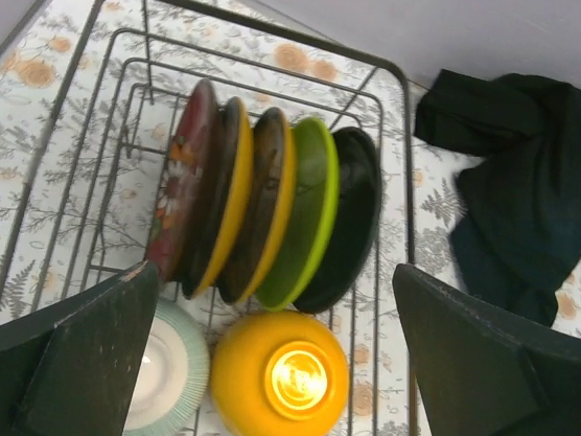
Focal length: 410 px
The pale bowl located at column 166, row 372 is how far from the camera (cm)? 25.6 centimeters
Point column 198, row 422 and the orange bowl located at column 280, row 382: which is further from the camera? point column 198, row 422
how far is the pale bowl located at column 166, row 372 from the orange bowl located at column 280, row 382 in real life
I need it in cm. 7.5 centimeters
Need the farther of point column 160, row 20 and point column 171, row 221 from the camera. point column 160, row 20
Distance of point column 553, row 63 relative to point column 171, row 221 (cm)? 45.5 centimeters
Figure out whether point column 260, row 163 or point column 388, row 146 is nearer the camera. point column 260, row 163
